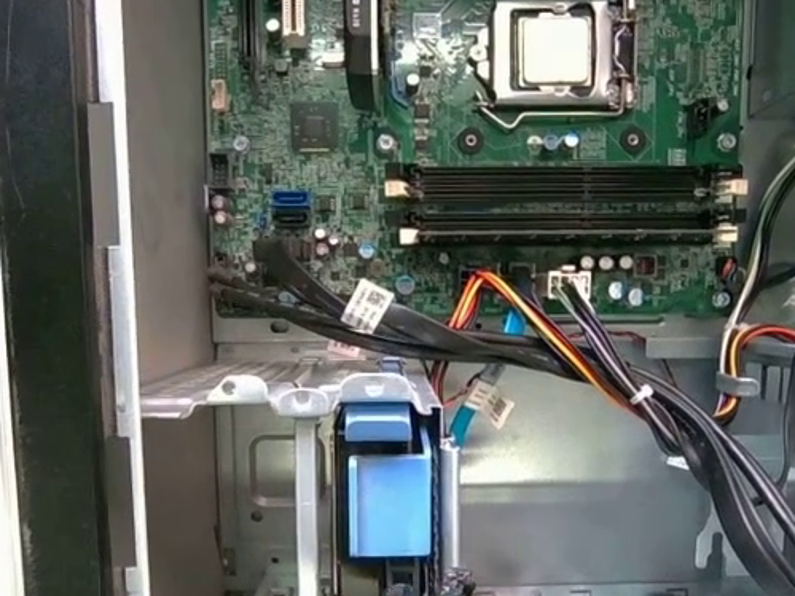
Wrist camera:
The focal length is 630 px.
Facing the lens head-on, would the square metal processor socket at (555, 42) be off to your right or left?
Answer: left
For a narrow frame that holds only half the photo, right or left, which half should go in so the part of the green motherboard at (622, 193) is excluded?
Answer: left
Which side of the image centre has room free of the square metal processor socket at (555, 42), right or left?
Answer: left
